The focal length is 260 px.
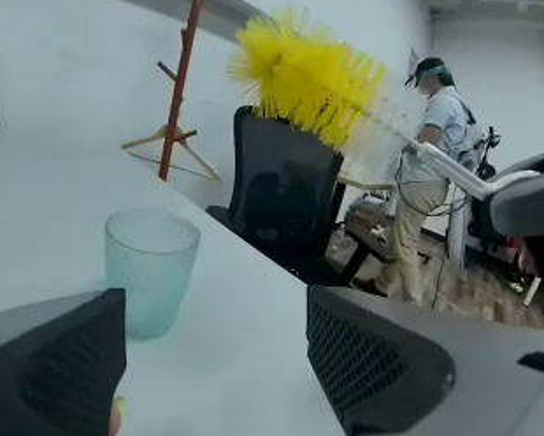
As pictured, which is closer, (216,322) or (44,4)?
(216,322)

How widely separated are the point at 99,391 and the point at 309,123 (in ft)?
0.488

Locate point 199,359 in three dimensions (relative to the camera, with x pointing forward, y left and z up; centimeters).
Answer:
(21.1, 5.6, -12.1)

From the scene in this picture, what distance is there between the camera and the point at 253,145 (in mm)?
1066

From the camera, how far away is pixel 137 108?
0.936 meters

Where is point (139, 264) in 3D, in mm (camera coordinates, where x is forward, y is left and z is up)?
(173, 91, -36)

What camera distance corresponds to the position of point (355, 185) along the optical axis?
1.551 m

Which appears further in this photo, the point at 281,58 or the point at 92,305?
the point at 281,58

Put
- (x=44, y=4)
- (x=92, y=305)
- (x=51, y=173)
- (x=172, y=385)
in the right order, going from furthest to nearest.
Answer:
(x=44, y=4) > (x=51, y=173) > (x=172, y=385) > (x=92, y=305)

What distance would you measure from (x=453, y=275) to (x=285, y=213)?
219.7 centimetres

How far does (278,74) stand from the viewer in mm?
131

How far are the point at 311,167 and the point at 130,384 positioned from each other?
107.4cm

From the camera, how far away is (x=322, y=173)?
1.164m

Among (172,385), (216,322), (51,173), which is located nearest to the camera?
(172,385)

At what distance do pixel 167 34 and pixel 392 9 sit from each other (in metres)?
2.260

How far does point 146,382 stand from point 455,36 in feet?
14.983

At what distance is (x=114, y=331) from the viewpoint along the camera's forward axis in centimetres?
7.7

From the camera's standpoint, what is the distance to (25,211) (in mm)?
291

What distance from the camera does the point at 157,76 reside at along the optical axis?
36.80 inches

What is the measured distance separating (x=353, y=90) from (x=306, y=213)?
1.085 metres

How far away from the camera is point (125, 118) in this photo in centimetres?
91.6

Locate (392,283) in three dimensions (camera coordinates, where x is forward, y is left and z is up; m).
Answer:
(1.870, -0.844, -0.475)

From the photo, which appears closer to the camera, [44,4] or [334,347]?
[334,347]
